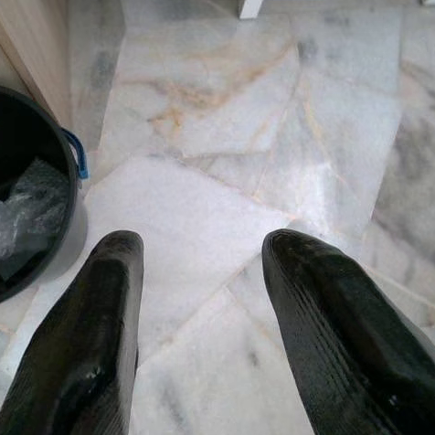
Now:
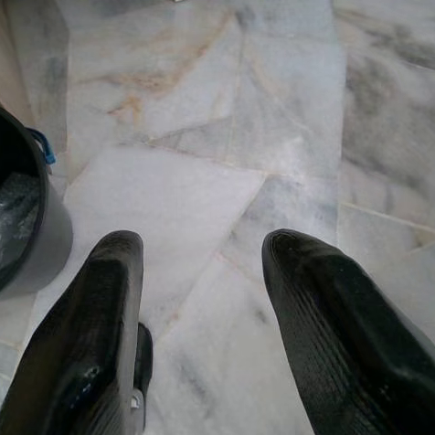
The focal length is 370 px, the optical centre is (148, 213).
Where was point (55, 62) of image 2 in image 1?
[105, 56]
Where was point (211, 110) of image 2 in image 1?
[251, 140]
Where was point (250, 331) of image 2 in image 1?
[240, 370]
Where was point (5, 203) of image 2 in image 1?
[26, 196]
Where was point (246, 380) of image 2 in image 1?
[225, 417]
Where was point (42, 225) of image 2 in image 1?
[62, 240]
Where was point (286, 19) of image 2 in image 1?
[349, 62]
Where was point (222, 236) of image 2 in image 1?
[233, 270]
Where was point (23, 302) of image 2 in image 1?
[24, 291]
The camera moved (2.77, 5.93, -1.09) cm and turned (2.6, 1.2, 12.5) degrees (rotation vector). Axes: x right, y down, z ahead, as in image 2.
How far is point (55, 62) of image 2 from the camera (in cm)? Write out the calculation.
In image 1: (105, 56)
Lens distortion: small
Corrected for the turn = (105, 56) rotated by (-2.6, -1.2, -12.5) degrees = (67, 88)
Disparity in y = 88 − 62 = 26 px
Pixels from centre = 88 − 213 = -125 px
Depth = (focal length × move down − pixels from centre × move ahead) / disparity = (370 × 5.93 − (-125) × (-1.09)) / 26 = (2194.1 − 136.25) / 26 = 2057.85 / 26 = 79.1 cm
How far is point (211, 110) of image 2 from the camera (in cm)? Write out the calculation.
In image 1: (251, 140)
Lens distortion: small
Corrected for the turn = (251, 140) rotated by (-2.6, -1.2, -12.5) degrees = (226, 138)
Disparity in y = 138 − 110 = 28 px
Pixels from centre = 138 − 213 = -75 px
Depth = (focal length × move down − pixels from centre × move ahead) / disparity = (370 × 5.93 − (-75) × (-1.09)) / 28 = (2194.1 − 81.75) / 28 = 2112.35 / 28 = 75.4 cm
